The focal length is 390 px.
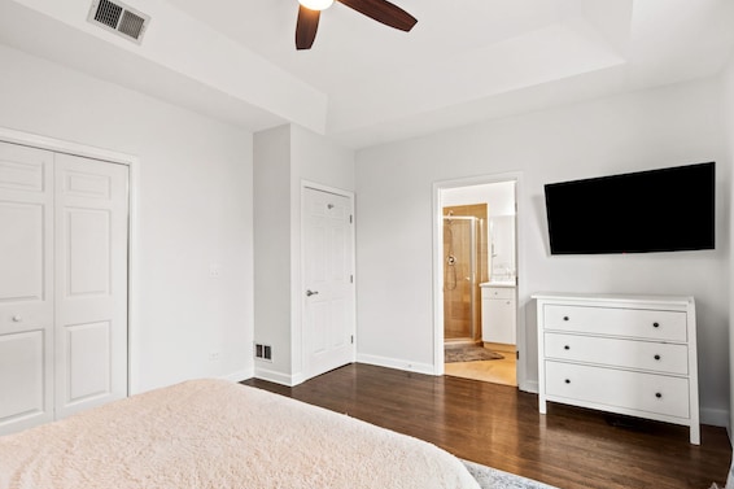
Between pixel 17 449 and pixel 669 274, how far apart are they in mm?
3837

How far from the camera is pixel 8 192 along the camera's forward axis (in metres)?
2.48

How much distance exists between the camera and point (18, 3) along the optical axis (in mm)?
2086

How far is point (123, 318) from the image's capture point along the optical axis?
9.86 ft

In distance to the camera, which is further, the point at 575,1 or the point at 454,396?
the point at 454,396

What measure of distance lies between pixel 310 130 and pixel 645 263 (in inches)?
127

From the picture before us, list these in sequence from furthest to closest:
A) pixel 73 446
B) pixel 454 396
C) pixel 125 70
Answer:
pixel 454 396 > pixel 125 70 > pixel 73 446

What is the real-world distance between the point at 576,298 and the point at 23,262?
12.4ft

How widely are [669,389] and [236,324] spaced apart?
358cm

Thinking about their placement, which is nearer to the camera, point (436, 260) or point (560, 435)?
point (560, 435)

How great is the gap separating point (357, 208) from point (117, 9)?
2.79m

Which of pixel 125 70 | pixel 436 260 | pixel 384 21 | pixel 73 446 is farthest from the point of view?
pixel 436 260

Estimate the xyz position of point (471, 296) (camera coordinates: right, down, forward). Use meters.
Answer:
(1.52, 0.76, 5.59)

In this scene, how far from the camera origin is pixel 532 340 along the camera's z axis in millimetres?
3468

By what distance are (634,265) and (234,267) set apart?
3544 mm

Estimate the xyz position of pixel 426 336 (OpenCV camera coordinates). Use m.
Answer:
(0.63, 0.98, 4.06)

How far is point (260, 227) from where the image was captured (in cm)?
399

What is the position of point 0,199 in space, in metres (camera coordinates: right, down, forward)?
(-2.26, -0.28, 2.44)

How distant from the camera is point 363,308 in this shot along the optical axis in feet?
14.8

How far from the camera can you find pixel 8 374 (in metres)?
2.43

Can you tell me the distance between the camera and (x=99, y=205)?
290 centimetres

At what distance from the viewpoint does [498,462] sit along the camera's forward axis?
2275 mm

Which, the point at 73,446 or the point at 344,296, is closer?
the point at 73,446
